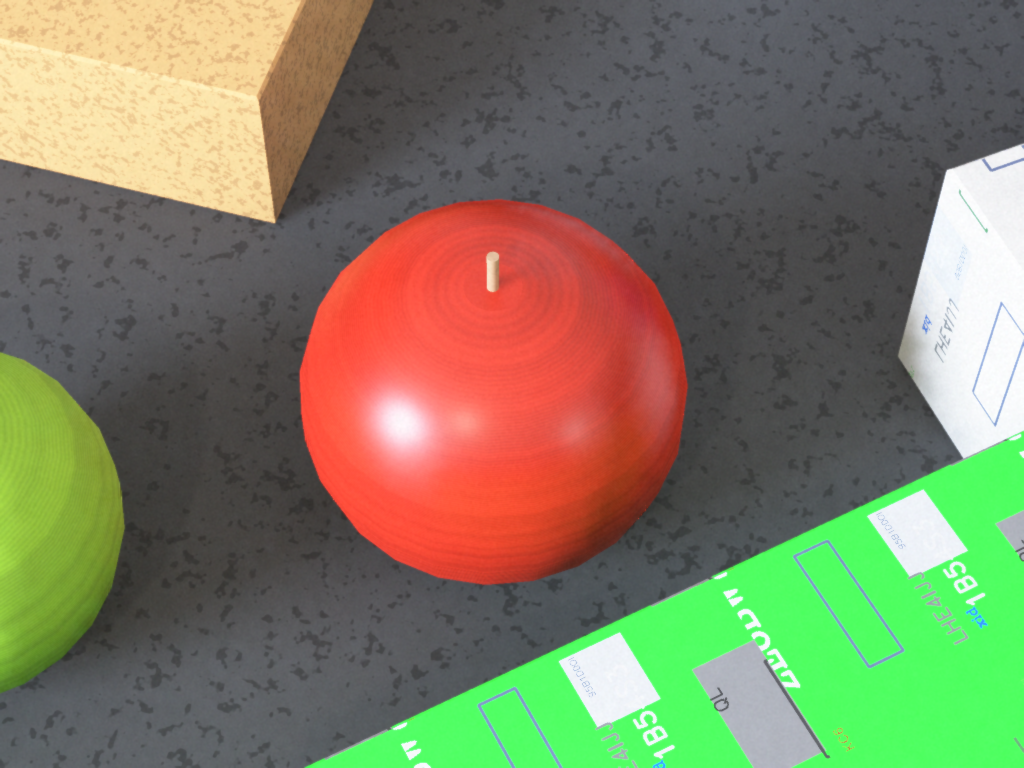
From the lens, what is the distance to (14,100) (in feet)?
1.79

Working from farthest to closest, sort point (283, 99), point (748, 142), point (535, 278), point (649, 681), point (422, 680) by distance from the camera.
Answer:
1. point (748, 142)
2. point (283, 99)
3. point (422, 680)
4. point (535, 278)
5. point (649, 681)

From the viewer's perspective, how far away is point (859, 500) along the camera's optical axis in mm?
514

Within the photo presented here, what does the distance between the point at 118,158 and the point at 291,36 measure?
0.187 ft

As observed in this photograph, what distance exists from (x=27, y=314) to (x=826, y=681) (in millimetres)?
231

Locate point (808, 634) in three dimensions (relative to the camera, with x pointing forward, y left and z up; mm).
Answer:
(420, -56, -48)

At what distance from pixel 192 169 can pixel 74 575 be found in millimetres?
136

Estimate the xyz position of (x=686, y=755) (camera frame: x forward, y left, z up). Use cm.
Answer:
(40.6, -3.2, -6.8)

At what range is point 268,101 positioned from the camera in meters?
0.53

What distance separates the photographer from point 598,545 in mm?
469

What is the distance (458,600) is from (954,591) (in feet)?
0.40

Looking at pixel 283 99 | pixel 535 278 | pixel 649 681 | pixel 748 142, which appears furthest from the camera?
pixel 748 142

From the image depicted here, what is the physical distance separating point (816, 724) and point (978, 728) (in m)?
0.03

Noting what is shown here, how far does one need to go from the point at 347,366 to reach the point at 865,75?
0.20 meters

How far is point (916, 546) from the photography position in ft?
1.41

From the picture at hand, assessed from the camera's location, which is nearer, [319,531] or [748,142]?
[319,531]

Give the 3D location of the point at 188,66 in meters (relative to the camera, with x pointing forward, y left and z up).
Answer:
(0.524, 0.077, 0.075)

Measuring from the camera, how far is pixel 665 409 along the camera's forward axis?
462 millimetres

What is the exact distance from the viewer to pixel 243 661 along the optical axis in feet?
1.61

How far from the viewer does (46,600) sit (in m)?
0.45

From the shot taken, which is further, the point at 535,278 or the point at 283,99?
the point at 283,99

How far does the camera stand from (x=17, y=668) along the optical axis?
452 millimetres

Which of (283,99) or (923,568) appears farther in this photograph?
(283,99)
